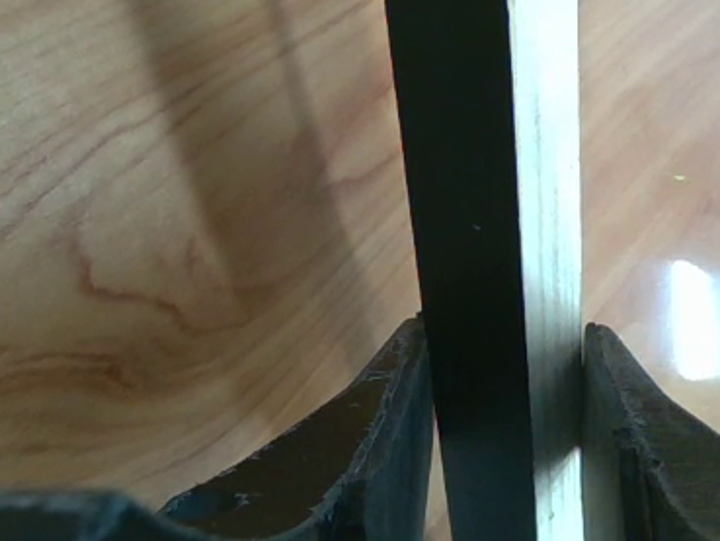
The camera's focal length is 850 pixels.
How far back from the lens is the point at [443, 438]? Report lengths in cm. 14.4 cm
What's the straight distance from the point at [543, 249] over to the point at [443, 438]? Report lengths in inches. 1.6 in
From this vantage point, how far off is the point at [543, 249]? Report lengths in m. 0.121 m
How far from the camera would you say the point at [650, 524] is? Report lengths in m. 0.067 m
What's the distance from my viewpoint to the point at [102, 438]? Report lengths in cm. 13.0 cm
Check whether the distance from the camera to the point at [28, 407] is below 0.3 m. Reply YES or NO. YES
